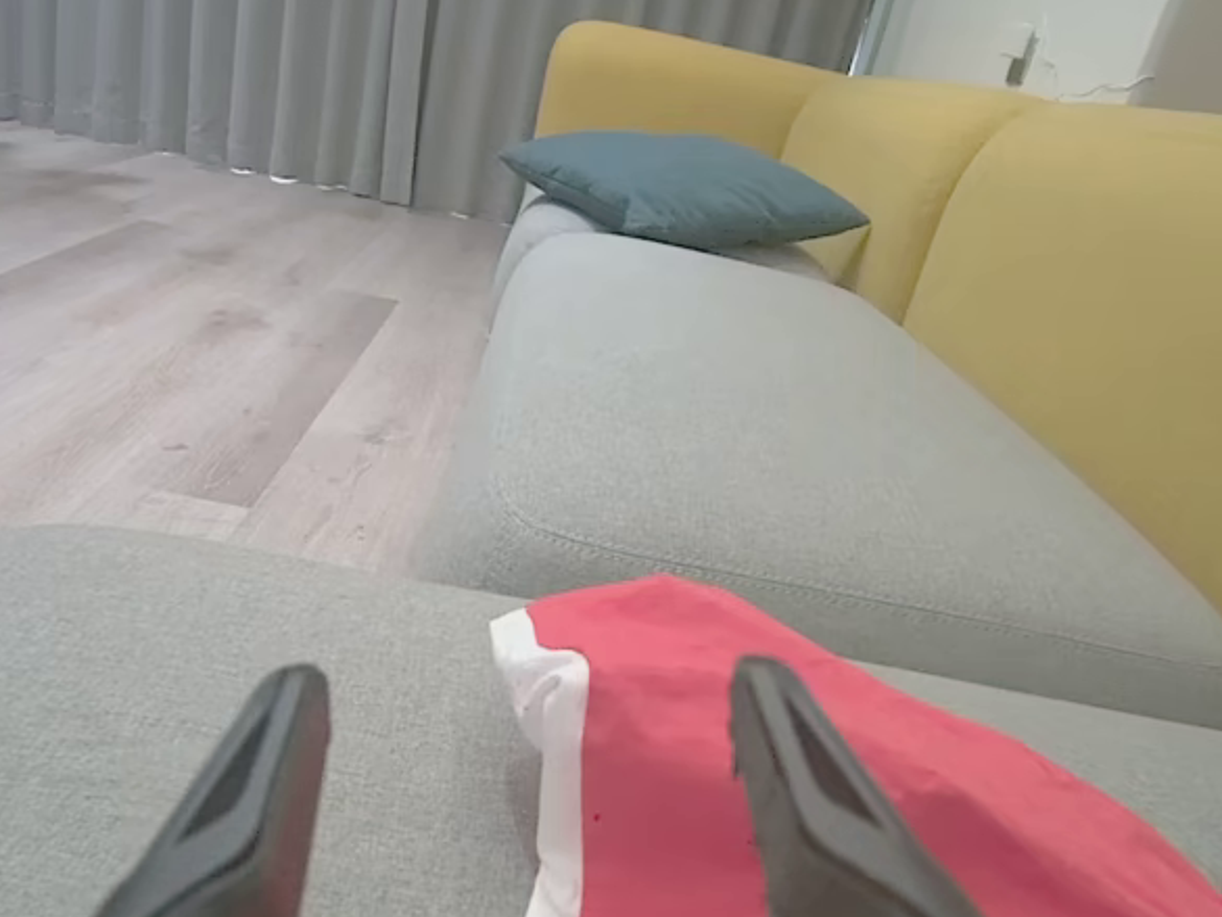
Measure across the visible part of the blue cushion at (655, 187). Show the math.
True size ≈ 57.4 cm
Edge pixels: (521, 174), (855, 207)
Apparent size = √((855 - 521)² + (207 - 174)²) = 336 px
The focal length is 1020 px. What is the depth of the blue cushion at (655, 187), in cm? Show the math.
Distance = focal length · true size / apparent size = 1020 · 57.4 / 336 = 174.2 cm
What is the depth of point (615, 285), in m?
1.167
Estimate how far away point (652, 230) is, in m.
1.574
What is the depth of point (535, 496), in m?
0.665
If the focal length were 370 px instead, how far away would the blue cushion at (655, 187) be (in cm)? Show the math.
Distance = focal length · true size / apparent size = 370 · 57.4 / 336 = 63.2 cm
